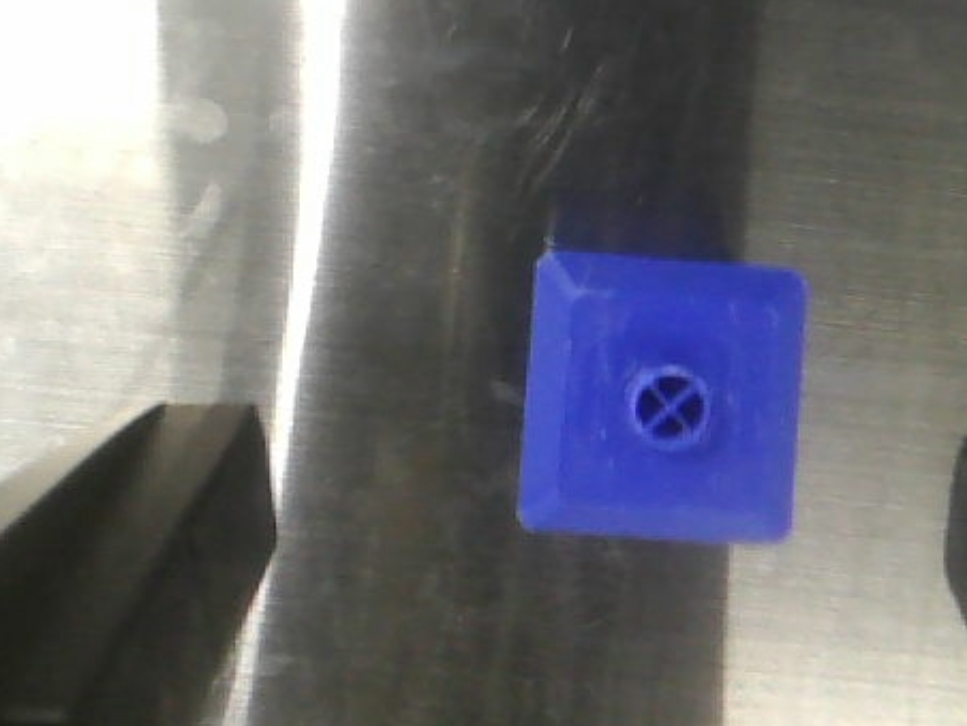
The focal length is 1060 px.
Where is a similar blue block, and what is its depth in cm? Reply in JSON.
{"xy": [666, 363], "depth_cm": 16.9}
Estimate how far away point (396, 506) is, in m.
0.24
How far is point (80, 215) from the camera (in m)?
0.24
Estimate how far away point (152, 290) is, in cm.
23.9
